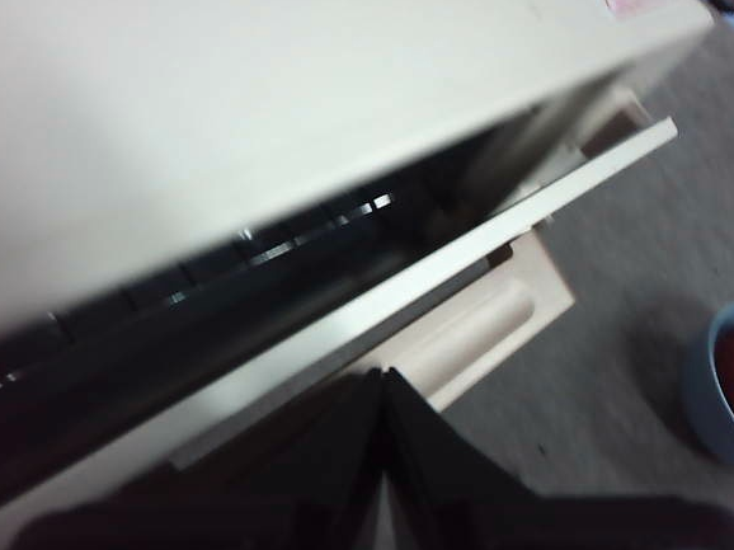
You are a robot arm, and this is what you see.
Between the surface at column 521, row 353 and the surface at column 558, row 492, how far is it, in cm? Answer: 8.2 cm
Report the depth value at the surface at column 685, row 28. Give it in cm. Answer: 18.9 cm
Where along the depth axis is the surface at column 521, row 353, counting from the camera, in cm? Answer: 36.3 cm
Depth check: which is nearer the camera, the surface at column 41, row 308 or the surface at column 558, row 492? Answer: the surface at column 41, row 308
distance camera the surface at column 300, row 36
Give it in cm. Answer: 13.8 cm
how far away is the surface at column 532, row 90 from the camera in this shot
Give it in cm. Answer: 15.4 cm
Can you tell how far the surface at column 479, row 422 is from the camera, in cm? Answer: 33.4 cm
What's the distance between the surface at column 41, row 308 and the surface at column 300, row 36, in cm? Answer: 8.4 cm
